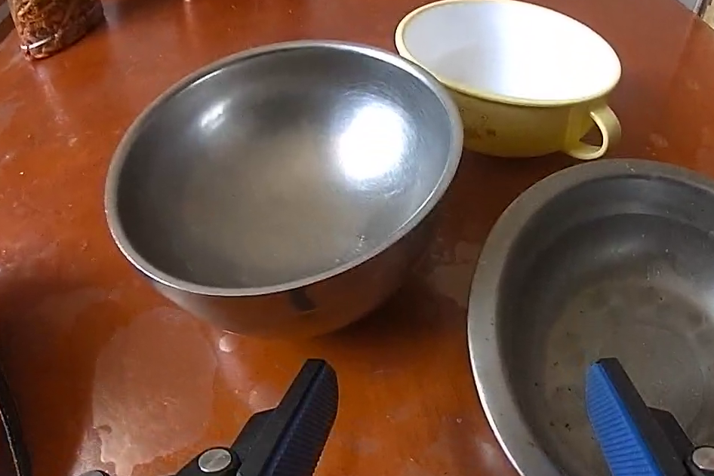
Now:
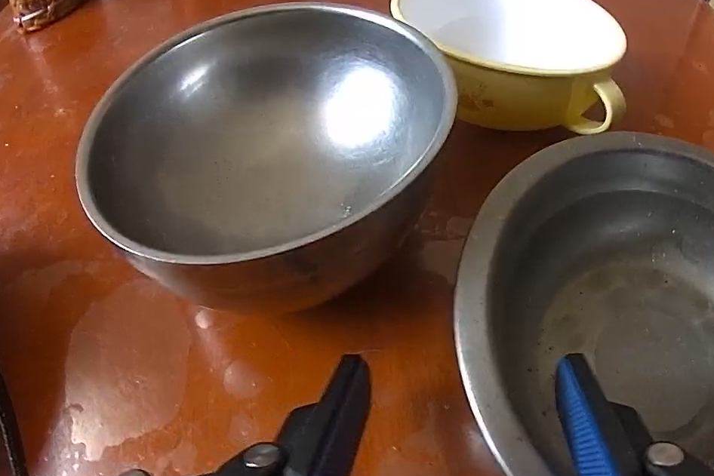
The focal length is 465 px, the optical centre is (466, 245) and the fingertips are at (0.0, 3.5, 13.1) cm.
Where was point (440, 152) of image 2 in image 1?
[450, 185]
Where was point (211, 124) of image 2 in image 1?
[229, 158]
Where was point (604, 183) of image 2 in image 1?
[601, 208]
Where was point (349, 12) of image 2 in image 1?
[356, 49]
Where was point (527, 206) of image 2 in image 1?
[531, 231]
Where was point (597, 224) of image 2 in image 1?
[595, 246]
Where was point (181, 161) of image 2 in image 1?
[203, 194]
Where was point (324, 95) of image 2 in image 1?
[336, 130]
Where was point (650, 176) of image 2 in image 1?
[643, 199]
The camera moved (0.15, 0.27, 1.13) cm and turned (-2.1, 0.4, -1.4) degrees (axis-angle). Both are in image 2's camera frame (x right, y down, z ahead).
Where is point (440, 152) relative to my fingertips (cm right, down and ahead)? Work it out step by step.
In image 1: (450, 185)
Lens distortion: too large to triangulate
Depth by eye: about 11.2 cm
Right of the camera = (x - centre x) * depth / focal length = (440 - 466) * 11.2 / 465 = -0.6 cm
Down from the camera = (y - centre y) * depth / focal length = (152 - 245) * 11.2 / 465 = -2.2 cm
Offset = (right, down, depth) - fingertips = (-0.6, -2.2, 11.2) - (0.0, 3.5, 13.1) = (-0.6, -5.7, -1.9) cm
Between the fingers? no
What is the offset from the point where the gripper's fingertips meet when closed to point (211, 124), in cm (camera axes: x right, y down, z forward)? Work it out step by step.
In image 1: (229, 158)
Lens distortion: too large to triangulate
Depth by eye: about 14.2 cm
Right of the camera: about -9.0 cm
Down from the camera: about -4.3 cm
Offset = (right, down, depth) - fingertips = (-9.0, -4.3, 14.2) - (0.0, 3.5, 13.1) = (-9.0, -7.8, 1.1) cm
Between the fingers? no
